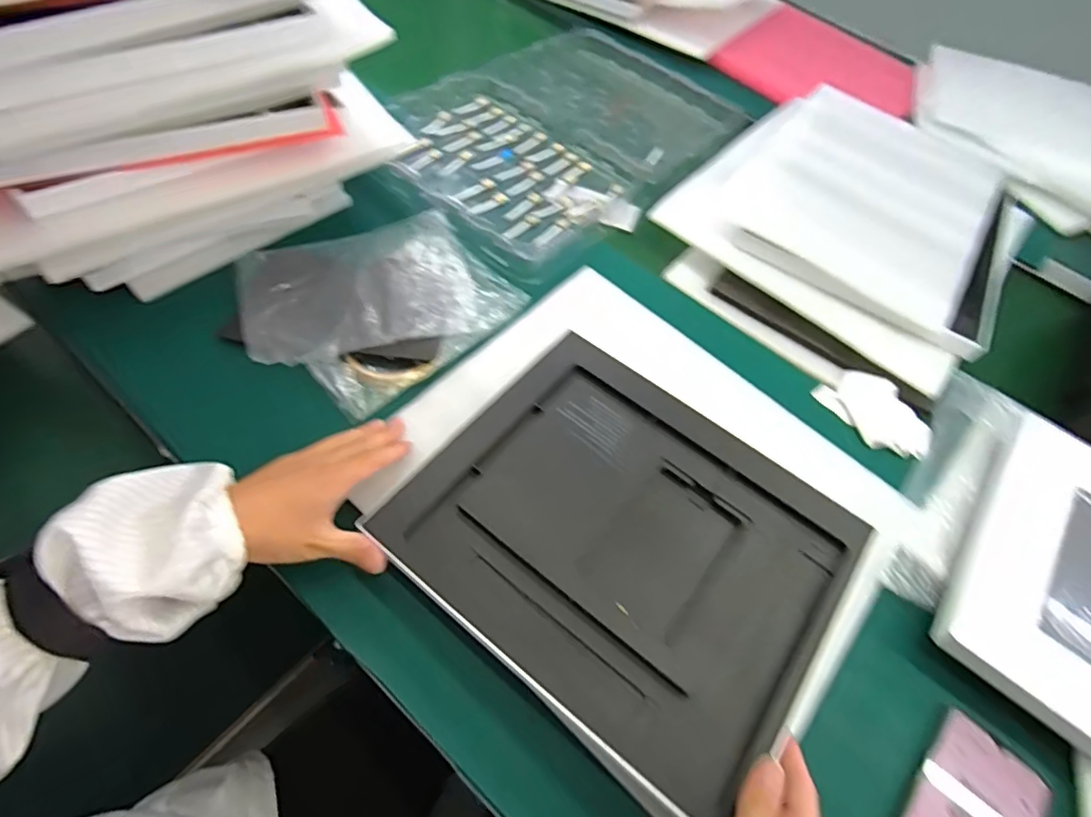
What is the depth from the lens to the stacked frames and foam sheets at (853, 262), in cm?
63.5
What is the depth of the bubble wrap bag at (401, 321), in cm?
53.1
